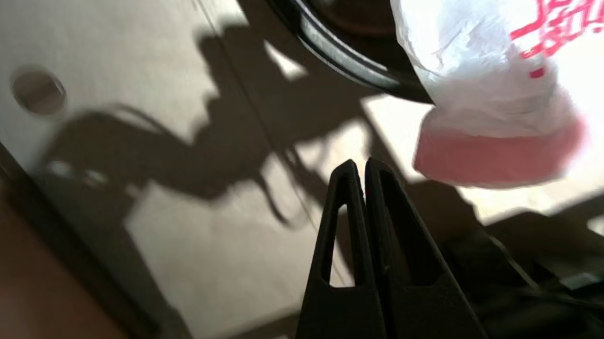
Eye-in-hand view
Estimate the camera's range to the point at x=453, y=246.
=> Approximately 53.0 cm
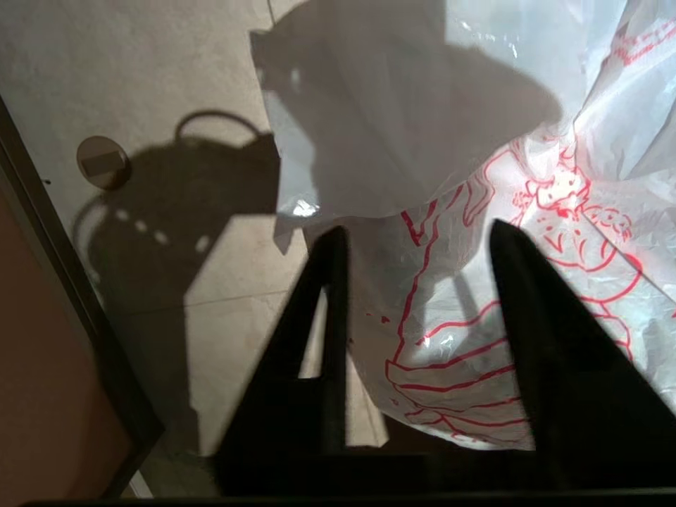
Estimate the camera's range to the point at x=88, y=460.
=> Approximately 56.6 cm
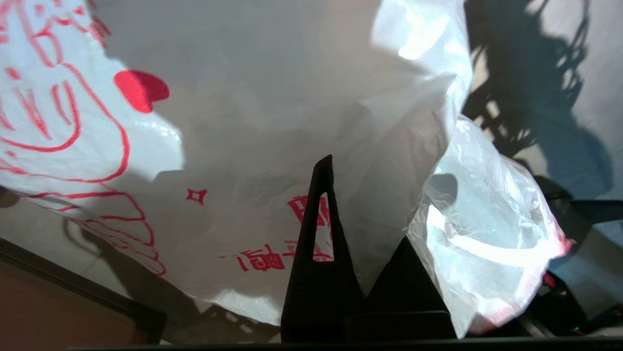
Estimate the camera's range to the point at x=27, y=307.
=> Approximately 51.7 cm
